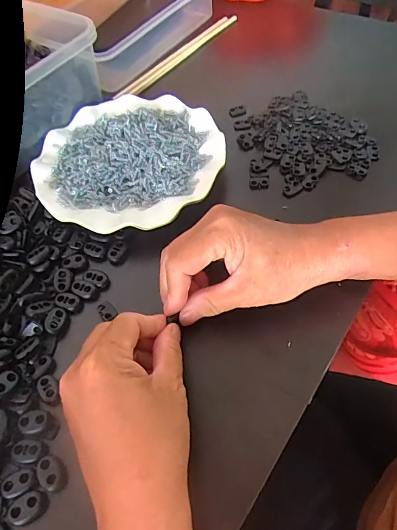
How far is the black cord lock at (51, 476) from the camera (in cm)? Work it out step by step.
Endpoints: (51, 454), (51, 493)
Physical size: about 2.4 cm
Size in the image = 493 - 454 = 39 px
Focal length: about 410 px
Distance from the camera = focal length * physical size / size in the image = 410 * 2.4 / 39 = 25.2 cm
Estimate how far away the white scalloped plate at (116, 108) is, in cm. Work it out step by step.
Endpoints: (30, 164), (224, 164)
Physical size: about 19.1 cm
Size in the image = 224 - 30 = 194 px
Distance from the camera = focal length * physical size / size in the image = 410 * 19.1 / 194 = 40.4 cm
